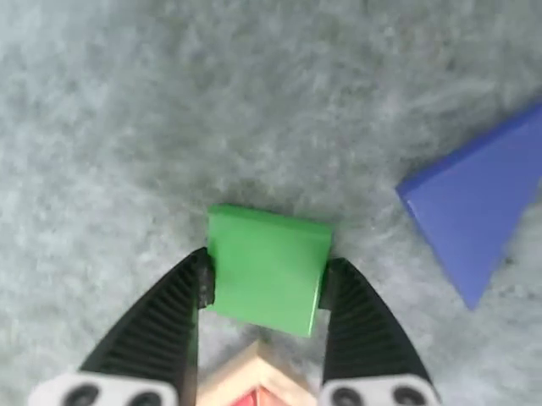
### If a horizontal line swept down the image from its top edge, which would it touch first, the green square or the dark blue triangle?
the dark blue triangle

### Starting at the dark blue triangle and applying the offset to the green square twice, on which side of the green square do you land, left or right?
left

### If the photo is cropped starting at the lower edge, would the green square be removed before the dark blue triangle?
yes

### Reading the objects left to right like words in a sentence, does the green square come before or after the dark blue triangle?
before

